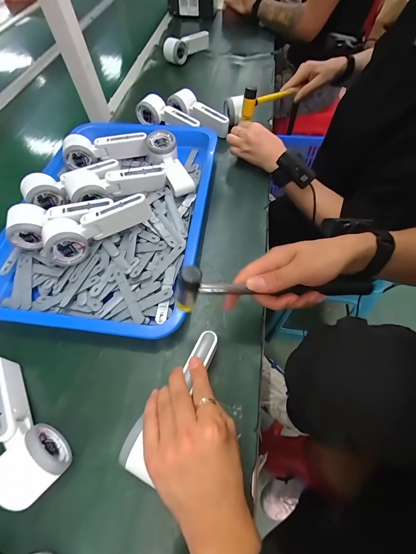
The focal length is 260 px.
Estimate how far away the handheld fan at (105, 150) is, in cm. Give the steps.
Endpoints: (62, 151), (148, 150)
True size ≈ 17.4 cm
Size in the image = √((148 − 62)² + (151 − 150)²) = 86 px
Depth = focal length × true size ÷ size in the image = 260 × 17.4 ÷ 86 = 52.6 cm
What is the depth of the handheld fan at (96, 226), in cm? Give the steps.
Endpoints: (43, 248), (151, 211)
True size ≈ 18.0 cm
Size in the image = √((151 − 43)² + (248 − 211)²) = 114 px
Depth = focal length × true size ÷ size in the image = 260 × 18.0 ÷ 114 = 41.1 cm
